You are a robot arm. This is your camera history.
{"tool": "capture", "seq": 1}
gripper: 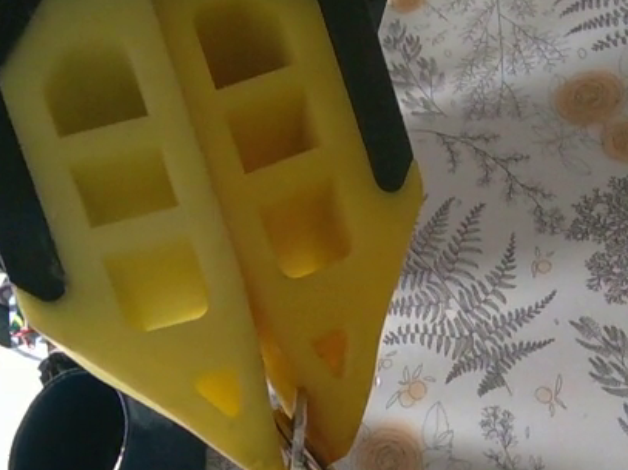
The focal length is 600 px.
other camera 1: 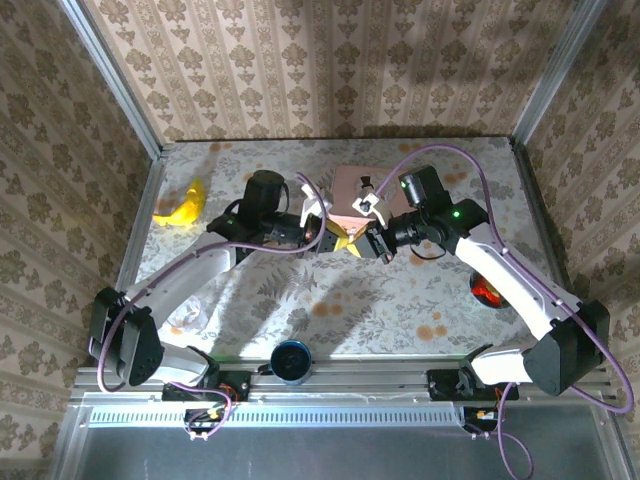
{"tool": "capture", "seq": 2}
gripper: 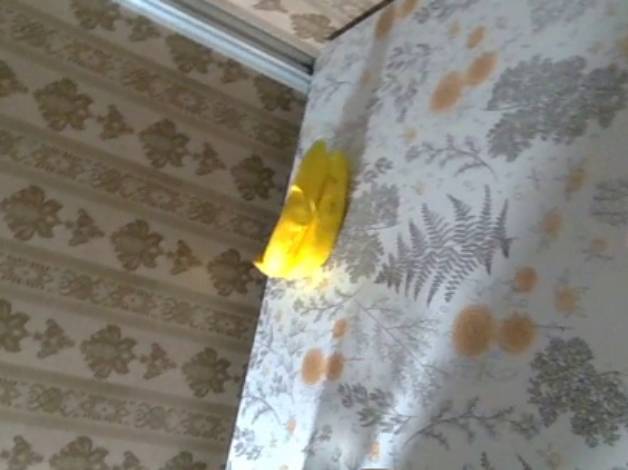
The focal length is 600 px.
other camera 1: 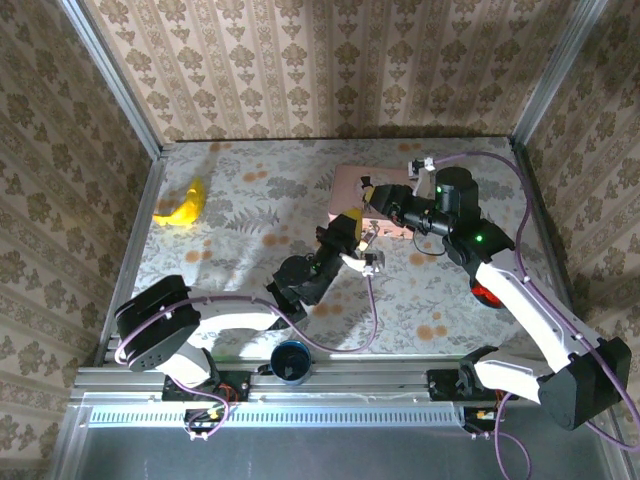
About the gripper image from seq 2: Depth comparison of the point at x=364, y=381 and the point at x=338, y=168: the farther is the point at x=338, y=168.
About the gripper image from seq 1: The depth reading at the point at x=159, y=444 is 33.0 centimeters.
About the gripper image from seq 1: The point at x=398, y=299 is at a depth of 37.4 centimeters.
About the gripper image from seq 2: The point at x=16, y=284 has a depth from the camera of 69.1 centimeters.
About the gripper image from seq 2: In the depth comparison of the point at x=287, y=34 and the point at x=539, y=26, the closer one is the point at x=539, y=26.
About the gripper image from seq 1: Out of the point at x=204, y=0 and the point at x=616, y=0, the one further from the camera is the point at x=616, y=0.
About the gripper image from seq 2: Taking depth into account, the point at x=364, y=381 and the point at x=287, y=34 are 52.8 centimeters apart.
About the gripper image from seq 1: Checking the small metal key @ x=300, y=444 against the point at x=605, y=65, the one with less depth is the small metal key @ x=300, y=444.
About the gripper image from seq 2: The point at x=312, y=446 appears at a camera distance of 59.3 centimeters.
